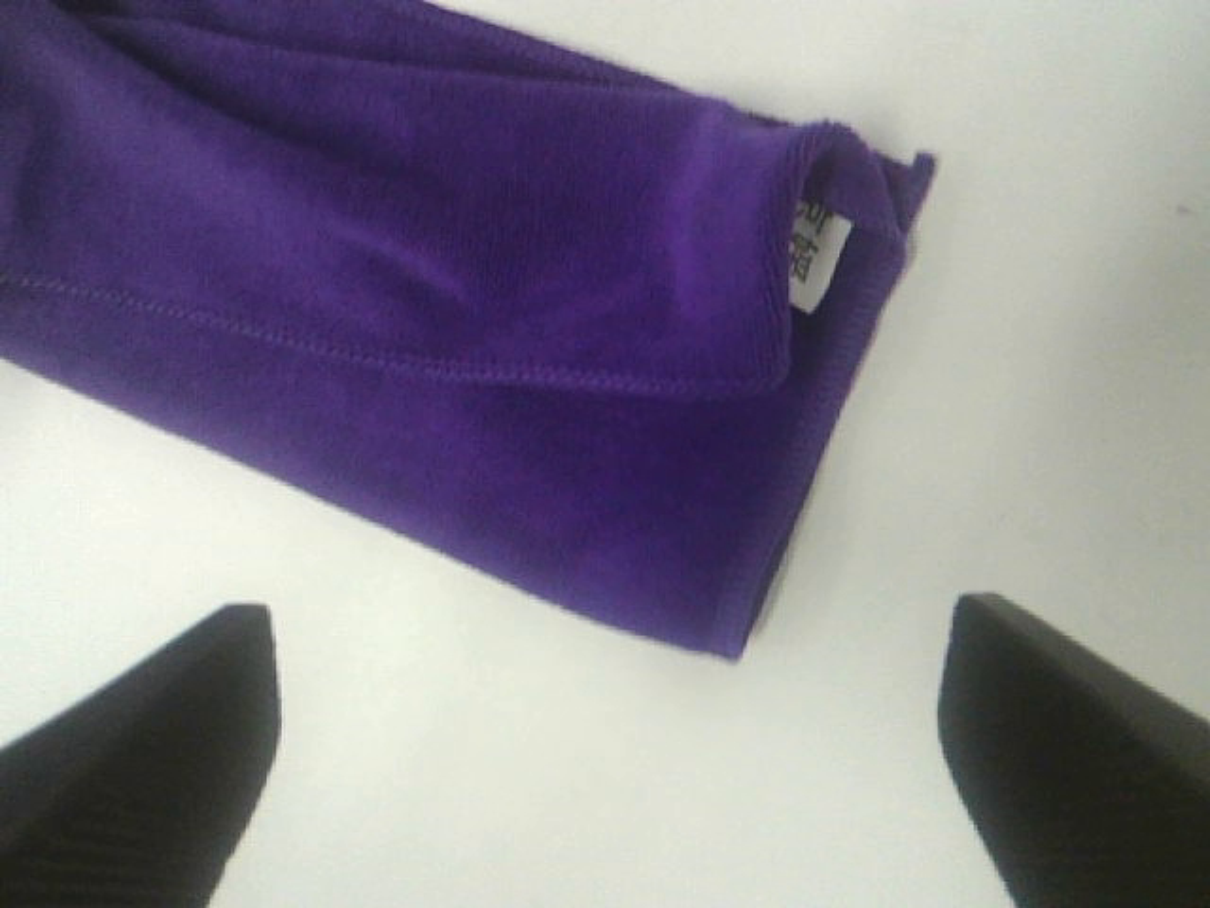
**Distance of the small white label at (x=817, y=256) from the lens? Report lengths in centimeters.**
21.7

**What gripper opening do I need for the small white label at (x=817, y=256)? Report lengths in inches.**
0.5

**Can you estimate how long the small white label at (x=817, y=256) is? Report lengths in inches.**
0.9

